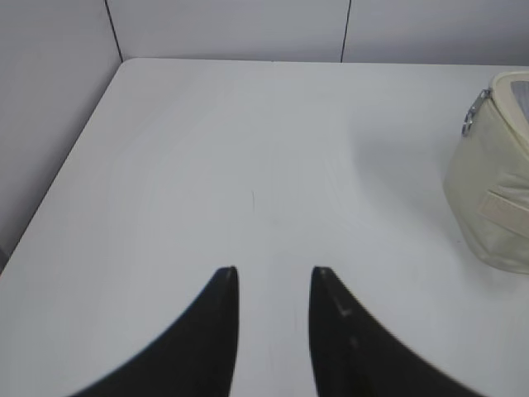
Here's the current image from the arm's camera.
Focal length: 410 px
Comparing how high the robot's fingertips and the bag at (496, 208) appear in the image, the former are lower.
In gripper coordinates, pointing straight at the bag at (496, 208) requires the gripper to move down.
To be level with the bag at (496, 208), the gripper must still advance 23.6 cm.
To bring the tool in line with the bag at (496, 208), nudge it right.
